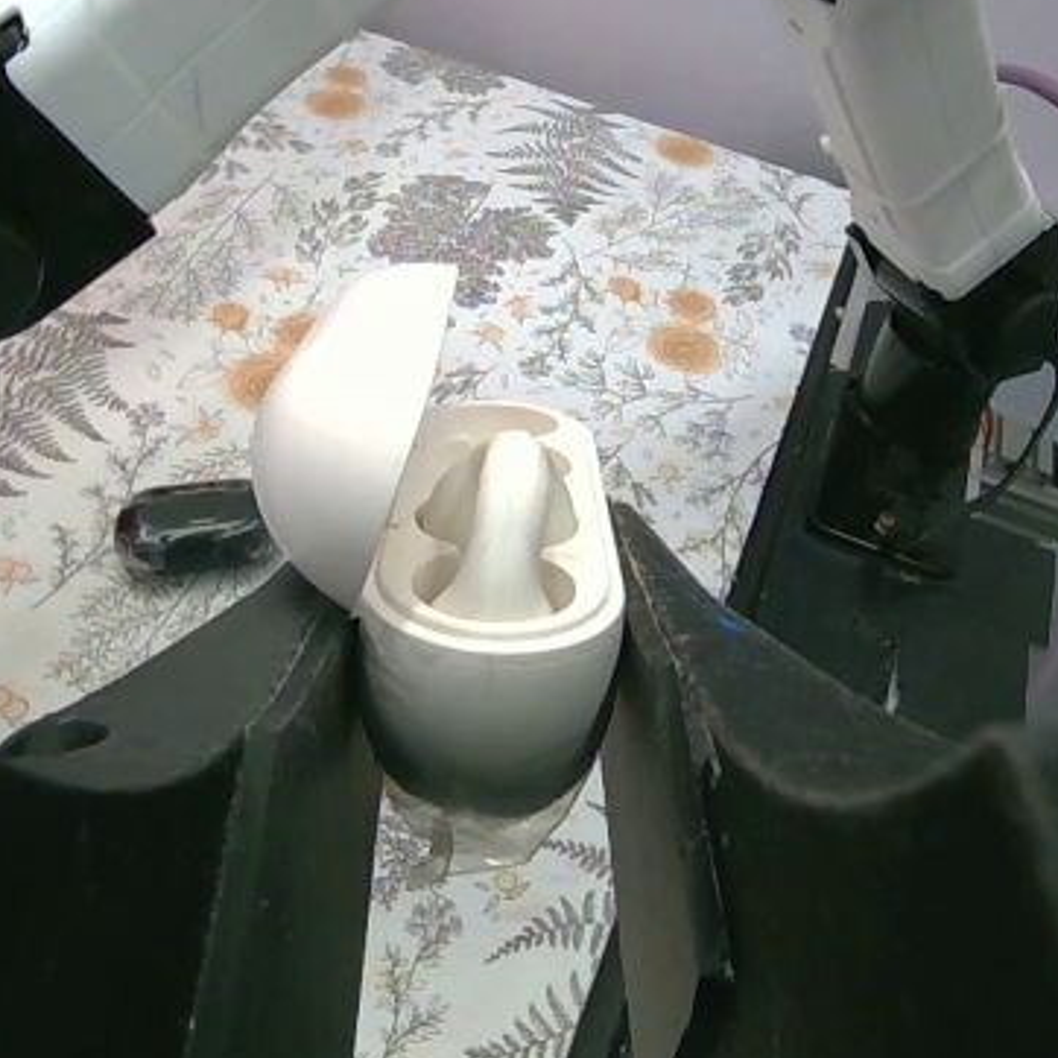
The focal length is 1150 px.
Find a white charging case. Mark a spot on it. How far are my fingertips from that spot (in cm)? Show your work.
Where the fingertips would meet: pixel (492, 523), depth ≈ 14.9 cm
White charging case: pixel (366, 469), depth ≈ 9.3 cm
Forward = object depth − fingertip depth = 9.3 − 14.9 = -5.6 cm
Right of the fingertips ≈ -1.0 cm
Down from the fingertips ≈ -1.1 cm
Straight-line distance = √(forward² + right² + down²) = √((-5.6)² + (-1.0)² + (-1.1)²) = 5.8 cm
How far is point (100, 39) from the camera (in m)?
0.242
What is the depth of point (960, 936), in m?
0.036
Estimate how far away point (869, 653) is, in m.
0.488
